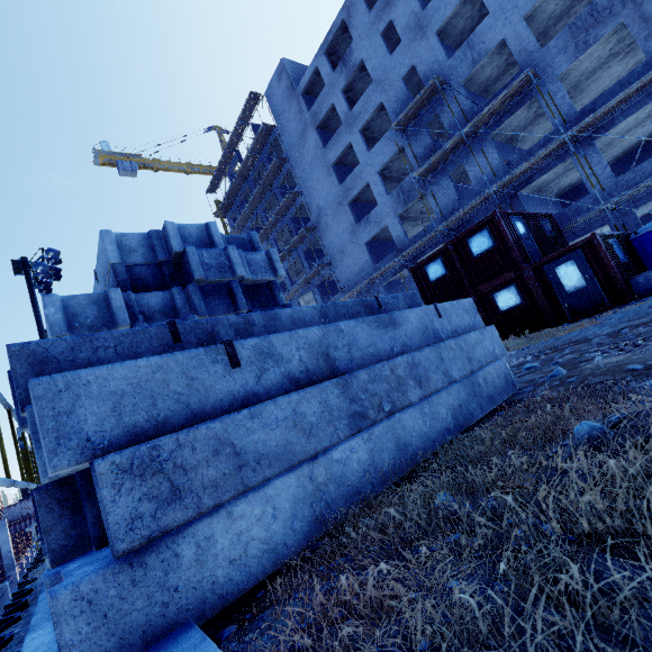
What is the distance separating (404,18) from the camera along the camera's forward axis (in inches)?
985

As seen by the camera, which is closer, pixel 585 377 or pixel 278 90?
pixel 585 377

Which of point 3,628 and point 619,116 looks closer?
point 3,628

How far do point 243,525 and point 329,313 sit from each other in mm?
2188

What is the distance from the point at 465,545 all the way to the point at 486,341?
300 centimetres

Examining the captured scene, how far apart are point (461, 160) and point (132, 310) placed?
25.1 metres

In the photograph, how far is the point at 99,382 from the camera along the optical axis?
1.53 meters

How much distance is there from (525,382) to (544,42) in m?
28.5

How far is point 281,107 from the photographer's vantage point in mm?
36621

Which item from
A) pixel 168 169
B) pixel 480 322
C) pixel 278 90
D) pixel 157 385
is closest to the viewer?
pixel 157 385

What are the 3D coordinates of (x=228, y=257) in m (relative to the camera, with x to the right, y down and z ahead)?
(-1.10, -0.77, 4.08)

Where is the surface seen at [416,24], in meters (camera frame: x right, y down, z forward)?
(6.00, -20.02, 24.41)

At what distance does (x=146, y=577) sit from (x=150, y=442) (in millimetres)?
503

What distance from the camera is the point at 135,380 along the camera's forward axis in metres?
1.63

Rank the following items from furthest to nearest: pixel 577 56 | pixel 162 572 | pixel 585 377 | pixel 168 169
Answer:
pixel 168 169, pixel 577 56, pixel 585 377, pixel 162 572

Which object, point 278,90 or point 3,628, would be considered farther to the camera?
point 278,90

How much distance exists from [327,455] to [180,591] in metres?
0.95

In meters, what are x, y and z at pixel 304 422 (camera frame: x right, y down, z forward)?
(-0.13, 0.55, 2.06)

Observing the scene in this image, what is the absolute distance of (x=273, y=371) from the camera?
211 centimetres

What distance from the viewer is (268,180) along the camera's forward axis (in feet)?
128

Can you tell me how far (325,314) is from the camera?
3.47 m

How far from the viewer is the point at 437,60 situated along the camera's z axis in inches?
934

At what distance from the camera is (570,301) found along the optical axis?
13.3m
